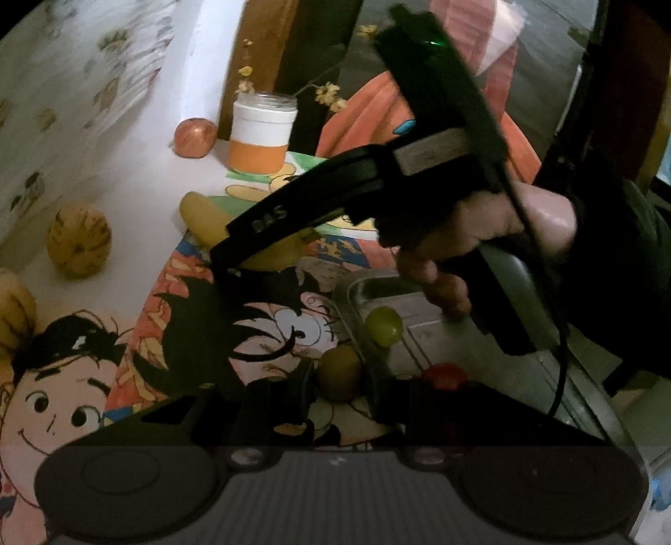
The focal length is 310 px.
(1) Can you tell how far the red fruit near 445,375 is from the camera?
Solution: 17 cm, roughly.
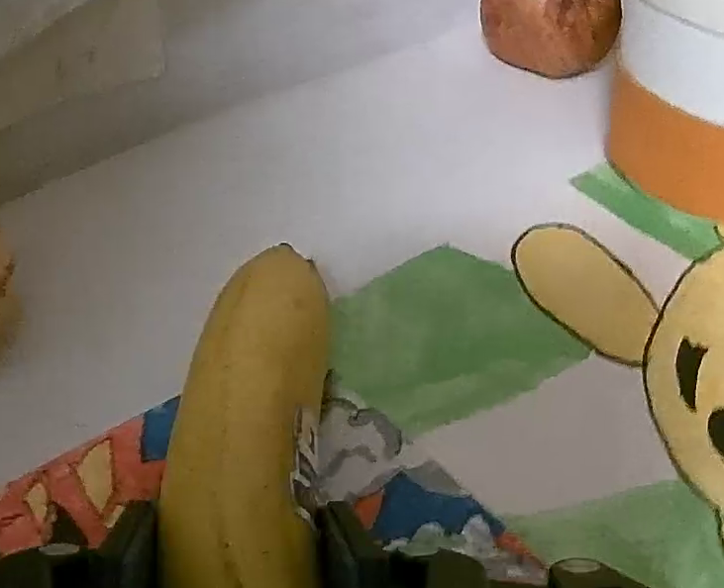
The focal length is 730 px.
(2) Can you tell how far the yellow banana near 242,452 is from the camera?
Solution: 13 cm, roughly.
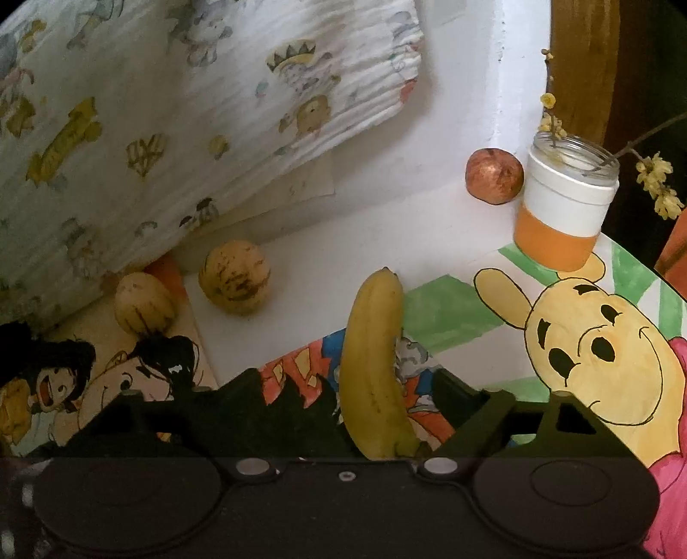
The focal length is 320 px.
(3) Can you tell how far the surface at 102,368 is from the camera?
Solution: 20 cm, roughly.
